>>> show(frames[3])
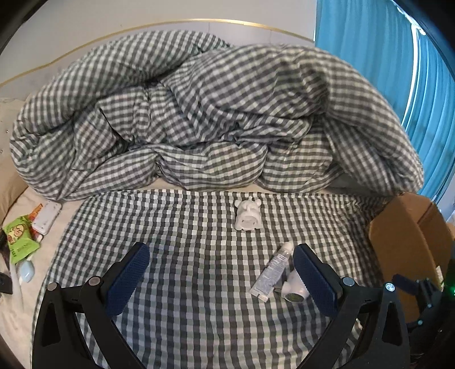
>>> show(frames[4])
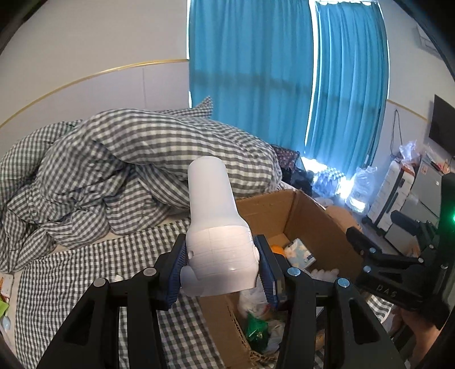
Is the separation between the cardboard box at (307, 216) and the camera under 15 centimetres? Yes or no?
No

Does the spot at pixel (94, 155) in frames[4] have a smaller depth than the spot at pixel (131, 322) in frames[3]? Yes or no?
No

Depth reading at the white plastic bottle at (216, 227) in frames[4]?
Approx. 9.6 centimetres

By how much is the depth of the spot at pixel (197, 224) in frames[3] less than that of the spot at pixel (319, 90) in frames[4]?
128.1 centimetres

